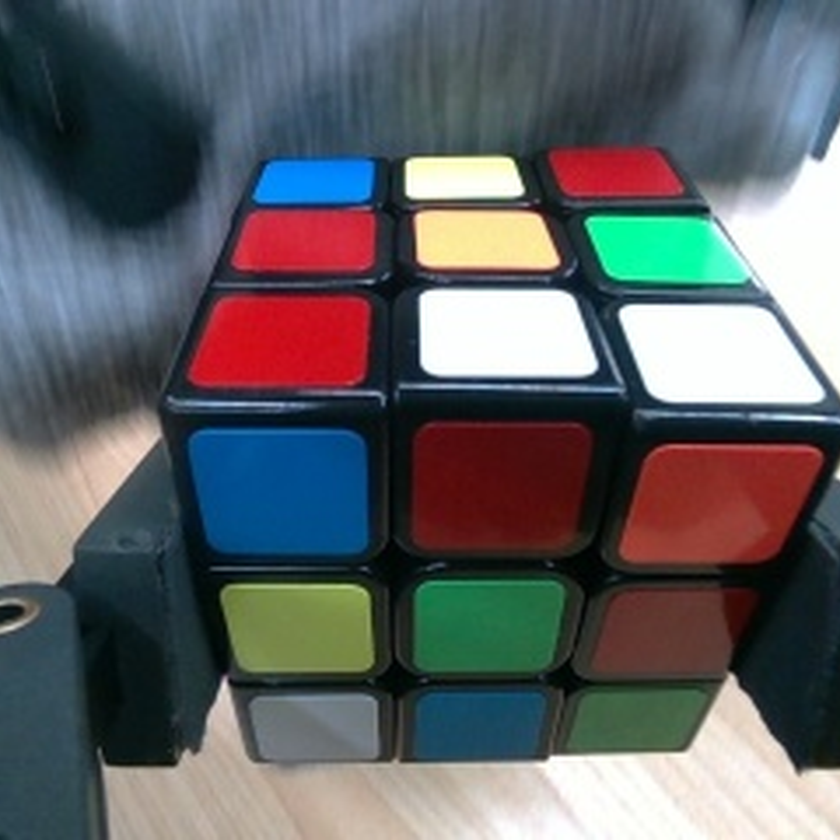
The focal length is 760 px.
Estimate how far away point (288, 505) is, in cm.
6.8
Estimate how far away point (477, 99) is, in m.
0.097
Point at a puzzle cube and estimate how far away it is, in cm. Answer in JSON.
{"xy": [502, 474], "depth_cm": 6.7}
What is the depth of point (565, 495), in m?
0.068
